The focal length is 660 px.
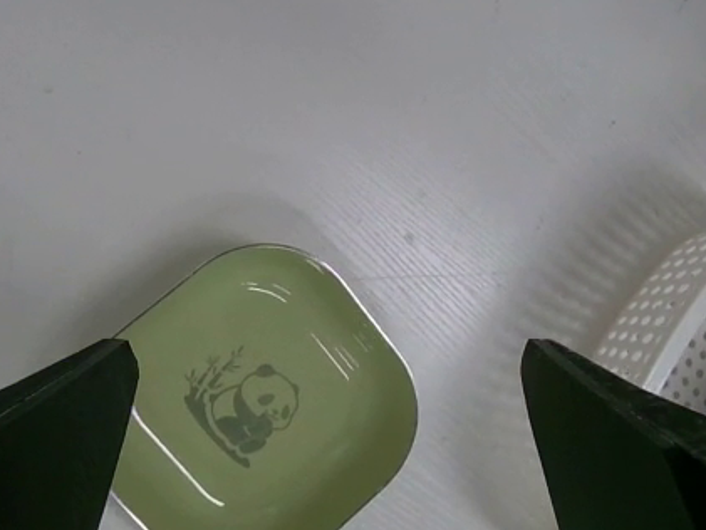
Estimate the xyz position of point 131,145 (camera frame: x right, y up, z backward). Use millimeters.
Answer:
(-107, 58, -319)

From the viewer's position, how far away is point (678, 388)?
41.3 cm

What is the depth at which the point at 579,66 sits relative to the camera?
0.388 m

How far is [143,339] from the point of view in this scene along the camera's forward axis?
316 mm

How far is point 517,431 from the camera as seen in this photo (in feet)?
1.262

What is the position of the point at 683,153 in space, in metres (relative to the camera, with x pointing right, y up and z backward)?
(0.208, 0.070, -0.412)

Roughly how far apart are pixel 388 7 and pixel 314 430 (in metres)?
0.229

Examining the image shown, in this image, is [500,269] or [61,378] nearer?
[61,378]

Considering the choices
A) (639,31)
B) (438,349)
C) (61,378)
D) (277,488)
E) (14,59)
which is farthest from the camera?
(639,31)

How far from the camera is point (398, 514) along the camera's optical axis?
0.365 metres

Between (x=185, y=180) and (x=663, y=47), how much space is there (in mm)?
300

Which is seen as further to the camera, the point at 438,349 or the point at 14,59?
the point at 438,349

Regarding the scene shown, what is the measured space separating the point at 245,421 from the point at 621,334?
214 mm

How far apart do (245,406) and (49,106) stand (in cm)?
17.4

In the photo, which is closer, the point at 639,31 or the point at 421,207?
the point at 421,207

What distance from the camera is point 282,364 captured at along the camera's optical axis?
1.119 feet

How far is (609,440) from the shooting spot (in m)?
0.102

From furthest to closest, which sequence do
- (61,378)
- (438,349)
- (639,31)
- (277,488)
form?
1. (639,31)
2. (438,349)
3. (277,488)
4. (61,378)

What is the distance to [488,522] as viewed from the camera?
38.2cm

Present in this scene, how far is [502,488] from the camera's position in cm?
38.3

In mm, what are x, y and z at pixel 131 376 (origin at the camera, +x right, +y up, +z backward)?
(-51, -26, -150)

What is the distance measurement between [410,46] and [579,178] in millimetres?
128

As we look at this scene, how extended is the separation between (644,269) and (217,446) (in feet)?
0.907
